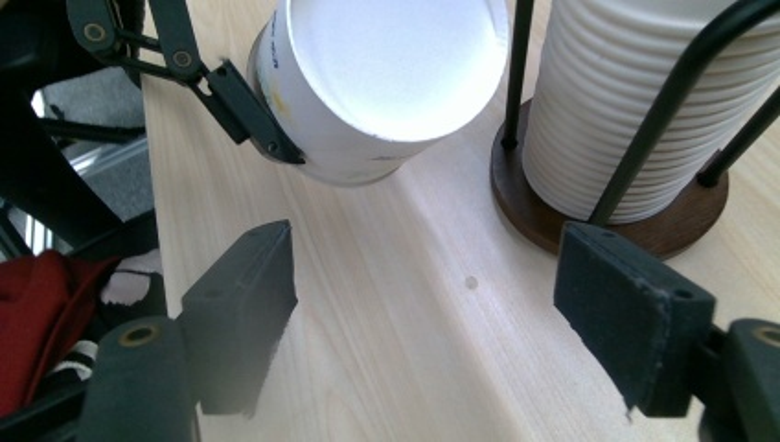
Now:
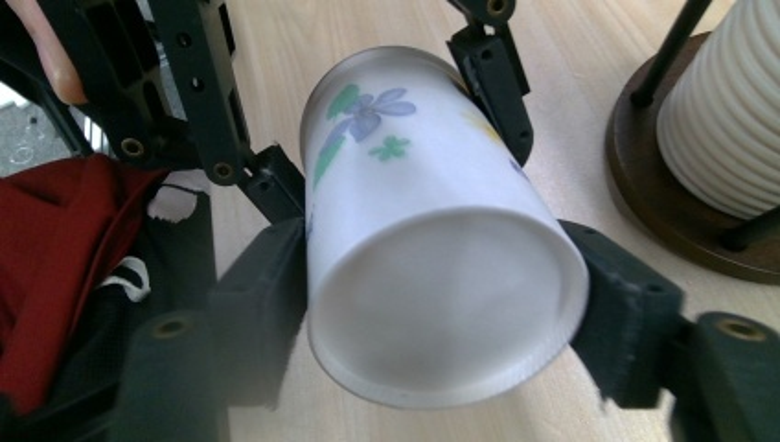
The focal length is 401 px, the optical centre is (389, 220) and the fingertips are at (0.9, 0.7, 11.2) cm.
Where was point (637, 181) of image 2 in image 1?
[515, 205]
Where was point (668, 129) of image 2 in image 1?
[529, 162]
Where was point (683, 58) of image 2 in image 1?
[524, 109]
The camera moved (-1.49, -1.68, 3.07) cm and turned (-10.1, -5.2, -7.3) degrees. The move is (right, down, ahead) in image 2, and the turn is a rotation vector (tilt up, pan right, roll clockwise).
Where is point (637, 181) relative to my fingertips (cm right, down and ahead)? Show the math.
Match in image 1: (515, 205)
Lens distortion: small
Corrected for the turn = (515, 205) rotated by (10.1, 5.2, 7.3) degrees = (565, 151)
Disparity in x = 565 − 637 = -72 px
Pixels from centre = 565 − 389 = 176 px
Depth = (focal length × move right − pixels from centre × move ahead) ÷ disparity = (401 × (-1.49) − 176 × 3.07) ÷ (-72) = (-597.49 − 540.32) ÷ (-72) = -1137.81 ÷ (-72) = 15.8 cm
Right of the camera = (x − centre x) × depth ÷ focal length = (637 − 389) × 15.8 ÷ 401 = 9.8 cm
Down from the camera = (y − centre y) × depth ÷ focal length = (181 − 220) × 15.8 ÷ 401 = -1.5 cm
Offset = (right, down, depth) − fingertips = (9.8, -1.5, 15.8) − (0.9, 0.7, 11.2) = (8.9, -2.2, 4.6) cm
Between the fingers? no
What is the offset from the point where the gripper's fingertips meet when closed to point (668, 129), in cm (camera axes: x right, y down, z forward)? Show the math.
Match in image 1: (529, 162)
Lens distortion: small
Corrected for the turn = (529, 162) rotated by (10.1, 5.2, 7.3) degrees = (589, 106)
Disparity in x = 589 − 668 = -79 px
Pixels from centre = 589 − 389 = 200 px
Depth = (focal length × move right − pixels from centre × move ahead) ÷ disparity = (401 × (-1.49) − 200 × 3.07) ÷ (-79) = (-597.49 − 614) ÷ (-79) = -1211.49 ÷ (-79) = 15.3 cm
Right of the camera ≈ 10.8 cm
Down from the camera ≈ -3.5 cm
Offset = (right, down, depth) − fingertips = (10.8, -3.5, 15.3) − (0.9, 0.7, 11.2) = (9.9, -4.2, 4.1) cm
Between the fingers? no
